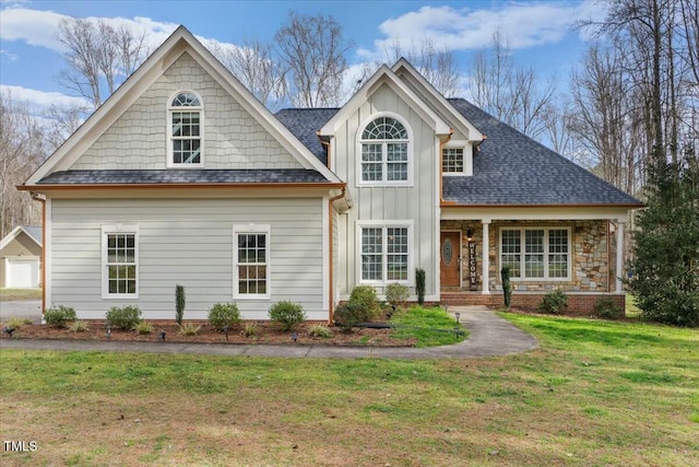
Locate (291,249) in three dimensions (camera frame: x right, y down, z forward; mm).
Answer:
(-1390, 390, 11266)

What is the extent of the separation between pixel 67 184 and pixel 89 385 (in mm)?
6457

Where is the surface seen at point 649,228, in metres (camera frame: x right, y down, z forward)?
(8.67, -0.16, 13.70)

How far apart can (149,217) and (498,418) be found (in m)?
9.36

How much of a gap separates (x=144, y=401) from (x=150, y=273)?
6234 mm

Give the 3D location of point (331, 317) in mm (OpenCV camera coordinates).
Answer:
(-434, 2025, 11406)

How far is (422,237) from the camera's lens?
14727 millimetres

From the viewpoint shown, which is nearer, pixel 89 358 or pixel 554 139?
pixel 89 358

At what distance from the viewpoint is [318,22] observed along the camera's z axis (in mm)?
32625

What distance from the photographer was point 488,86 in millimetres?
33000

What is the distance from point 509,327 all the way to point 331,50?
85.5 feet

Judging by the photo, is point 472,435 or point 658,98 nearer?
point 472,435

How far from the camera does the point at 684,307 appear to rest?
42.1ft

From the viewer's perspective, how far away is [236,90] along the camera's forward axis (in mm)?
11391

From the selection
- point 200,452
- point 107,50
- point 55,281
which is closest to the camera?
point 200,452

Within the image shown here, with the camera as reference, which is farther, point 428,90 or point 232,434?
point 428,90

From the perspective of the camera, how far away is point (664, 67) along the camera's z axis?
16.3 metres

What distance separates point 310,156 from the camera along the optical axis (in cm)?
1124

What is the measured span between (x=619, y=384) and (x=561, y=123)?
30.9 metres

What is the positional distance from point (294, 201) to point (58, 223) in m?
5.75

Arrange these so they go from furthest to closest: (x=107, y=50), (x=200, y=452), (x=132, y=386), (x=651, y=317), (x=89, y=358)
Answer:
(x=107, y=50), (x=651, y=317), (x=89, y=358), (x=132, y=386), (x=200, y=452)

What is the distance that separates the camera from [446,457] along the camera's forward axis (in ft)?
13.4

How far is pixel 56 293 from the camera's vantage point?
11.4m
